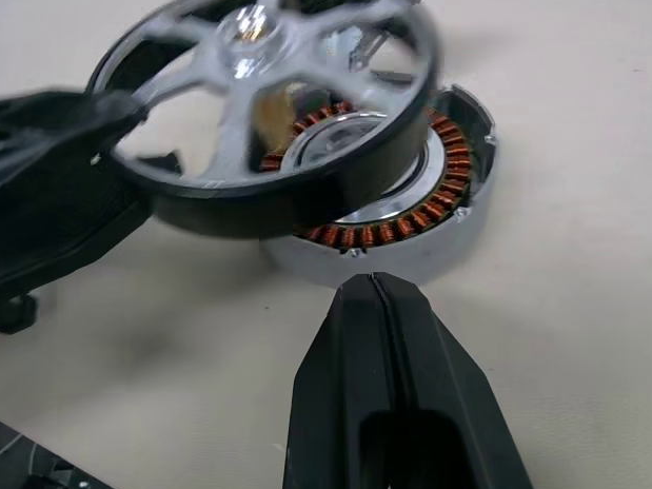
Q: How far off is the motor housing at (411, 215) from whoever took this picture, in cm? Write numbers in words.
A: Thirteen centimetres.
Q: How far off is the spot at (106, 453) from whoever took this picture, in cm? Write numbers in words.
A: Thirteen centimetres.
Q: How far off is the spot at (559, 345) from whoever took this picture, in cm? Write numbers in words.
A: Twelve centimetres.
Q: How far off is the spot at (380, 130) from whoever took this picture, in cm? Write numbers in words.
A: Eight centimetres.
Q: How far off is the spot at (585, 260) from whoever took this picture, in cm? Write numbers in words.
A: Fourteen centimetres.
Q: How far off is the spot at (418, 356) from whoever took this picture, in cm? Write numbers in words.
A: Six centimetres.
